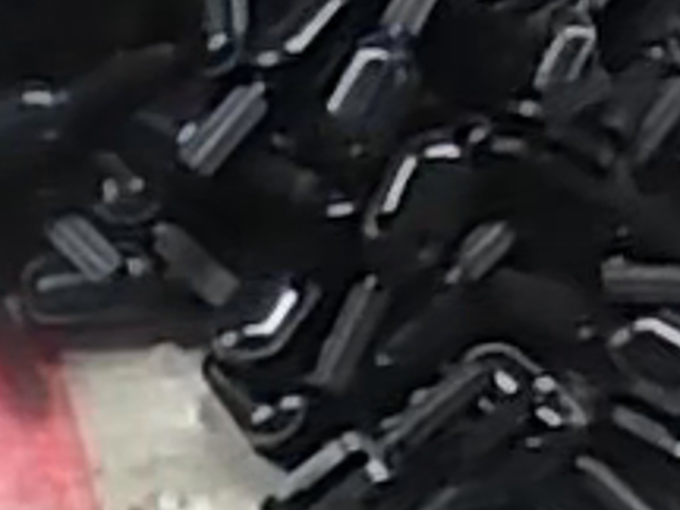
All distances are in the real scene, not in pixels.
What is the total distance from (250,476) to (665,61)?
0.104 metres

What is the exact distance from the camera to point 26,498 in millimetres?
326

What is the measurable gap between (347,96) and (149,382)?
0.201 ft

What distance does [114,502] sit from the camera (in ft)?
1.068

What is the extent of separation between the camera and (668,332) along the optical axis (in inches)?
13.07

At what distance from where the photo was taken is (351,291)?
0.315 m

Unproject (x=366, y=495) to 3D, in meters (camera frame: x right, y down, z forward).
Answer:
(0.004, 0.038, 0.313)

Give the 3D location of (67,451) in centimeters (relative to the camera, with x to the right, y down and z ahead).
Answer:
(-4.6, 3.3, 33.1)

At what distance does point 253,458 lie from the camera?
0.328m

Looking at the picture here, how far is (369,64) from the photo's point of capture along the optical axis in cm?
32.0

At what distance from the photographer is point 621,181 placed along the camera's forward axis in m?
0.341

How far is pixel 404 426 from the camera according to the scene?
1.033ft

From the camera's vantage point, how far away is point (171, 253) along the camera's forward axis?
332 mm

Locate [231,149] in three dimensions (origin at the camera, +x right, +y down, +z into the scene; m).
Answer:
(-0.017, -0.017, 0.316)
